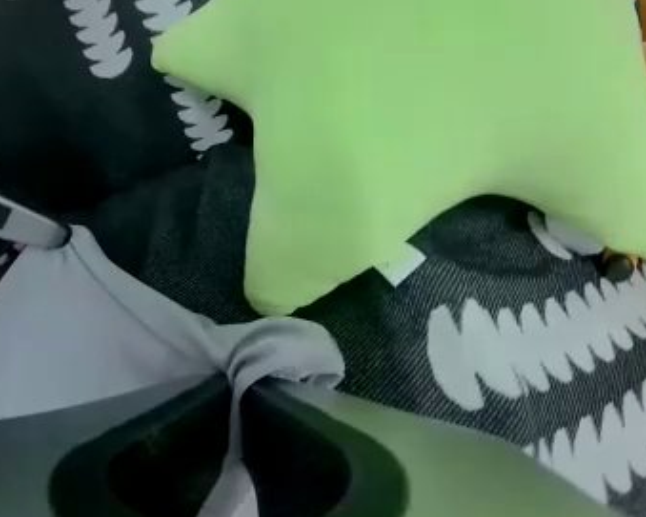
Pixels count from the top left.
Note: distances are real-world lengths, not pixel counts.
Pixel (484,208) lies at a distance from pixel (153,119) of about 29.0 cm.
In camera coordinates, pixel (450,367) has a depth of 13.3 cm.
By my estimate, pixel (225,20) is 14.9 cm from the camera.
